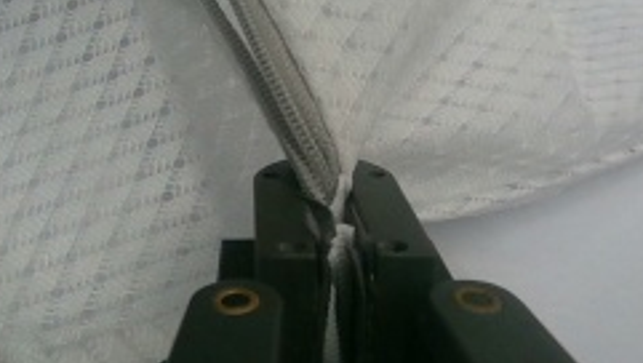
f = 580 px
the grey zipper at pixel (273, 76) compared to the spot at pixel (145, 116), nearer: grey zipper at pixel (273, 76)
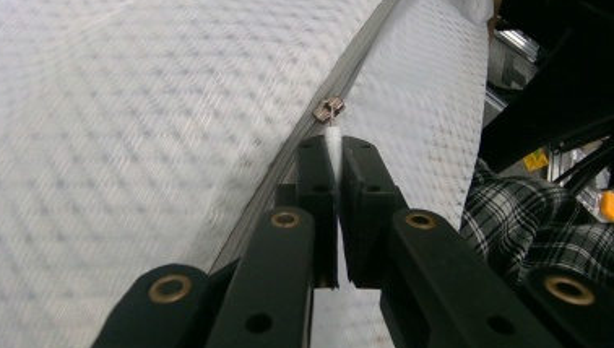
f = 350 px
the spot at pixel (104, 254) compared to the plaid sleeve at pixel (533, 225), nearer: spot at pixel (104, 254)
